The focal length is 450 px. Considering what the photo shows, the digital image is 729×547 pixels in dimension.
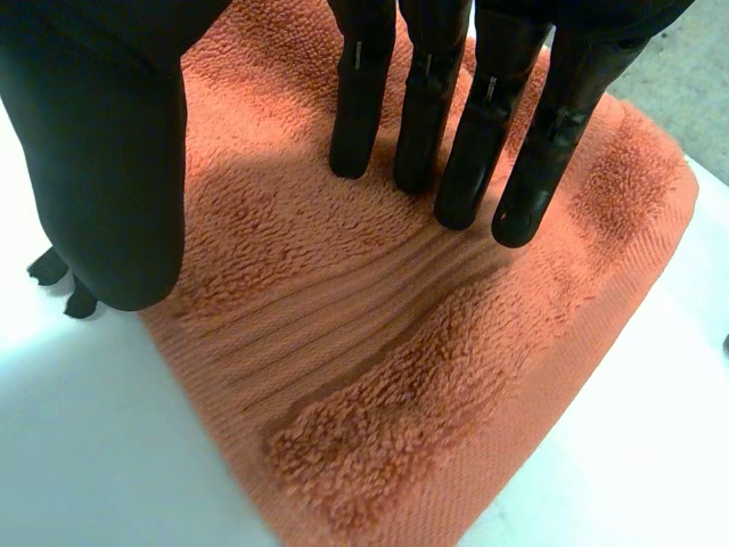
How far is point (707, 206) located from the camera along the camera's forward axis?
1.312ft

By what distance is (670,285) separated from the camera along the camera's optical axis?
248mm

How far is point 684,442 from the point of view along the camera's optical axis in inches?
6.45

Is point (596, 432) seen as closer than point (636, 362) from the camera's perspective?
Yes

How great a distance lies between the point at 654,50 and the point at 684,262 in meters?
0.371

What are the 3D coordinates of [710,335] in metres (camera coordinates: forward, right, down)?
(0.229, 0.180, 0.034)

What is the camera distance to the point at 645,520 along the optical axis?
133mm

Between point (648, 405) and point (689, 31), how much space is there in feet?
1.694

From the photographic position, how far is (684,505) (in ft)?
0.469

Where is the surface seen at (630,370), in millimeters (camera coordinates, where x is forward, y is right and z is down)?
(178, 108, 40)

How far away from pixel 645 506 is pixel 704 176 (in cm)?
49.4

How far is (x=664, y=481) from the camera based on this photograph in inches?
5.76

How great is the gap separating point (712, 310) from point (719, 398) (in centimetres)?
7.8

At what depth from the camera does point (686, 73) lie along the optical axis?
0.505 m

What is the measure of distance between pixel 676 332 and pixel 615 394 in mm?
79

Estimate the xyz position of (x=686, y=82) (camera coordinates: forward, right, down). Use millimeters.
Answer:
(508, 372, -214)

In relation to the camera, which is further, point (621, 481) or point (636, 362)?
point (636, 362)

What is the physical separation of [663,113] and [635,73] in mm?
59

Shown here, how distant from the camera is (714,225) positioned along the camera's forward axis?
14.55 inches

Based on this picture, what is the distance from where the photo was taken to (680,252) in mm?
289
